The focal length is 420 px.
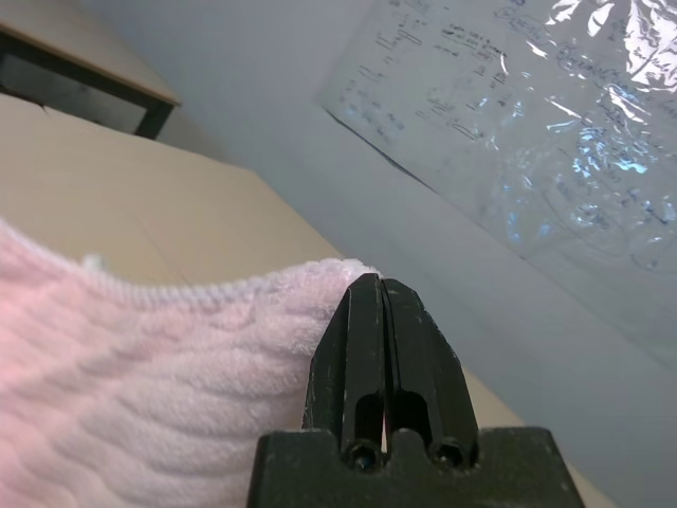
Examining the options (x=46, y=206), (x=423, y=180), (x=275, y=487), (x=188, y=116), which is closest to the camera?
(x=275, y=487)

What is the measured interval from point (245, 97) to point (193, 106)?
265 mm

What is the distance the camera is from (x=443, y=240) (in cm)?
112.5

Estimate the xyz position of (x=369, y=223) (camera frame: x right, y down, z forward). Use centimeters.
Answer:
(10.5, -9.4, 123.4)

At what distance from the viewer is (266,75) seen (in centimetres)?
138.6

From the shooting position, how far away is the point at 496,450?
62mm

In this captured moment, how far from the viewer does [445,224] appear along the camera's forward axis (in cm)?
112.0

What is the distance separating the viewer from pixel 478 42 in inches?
41.04

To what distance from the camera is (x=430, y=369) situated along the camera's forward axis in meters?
0.081

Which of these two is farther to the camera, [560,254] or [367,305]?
[560,254]

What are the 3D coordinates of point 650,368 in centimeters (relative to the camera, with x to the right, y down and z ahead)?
(70.9, 25.4, 92.3)

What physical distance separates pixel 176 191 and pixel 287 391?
73.8cm

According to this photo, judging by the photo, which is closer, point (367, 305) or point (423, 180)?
point (367, 305)

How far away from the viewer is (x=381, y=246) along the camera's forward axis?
4.002ft

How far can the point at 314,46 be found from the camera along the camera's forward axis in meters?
1.291

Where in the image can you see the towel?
(227, 316)

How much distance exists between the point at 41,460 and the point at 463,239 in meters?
1.041

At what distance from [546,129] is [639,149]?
19.4 centimetres
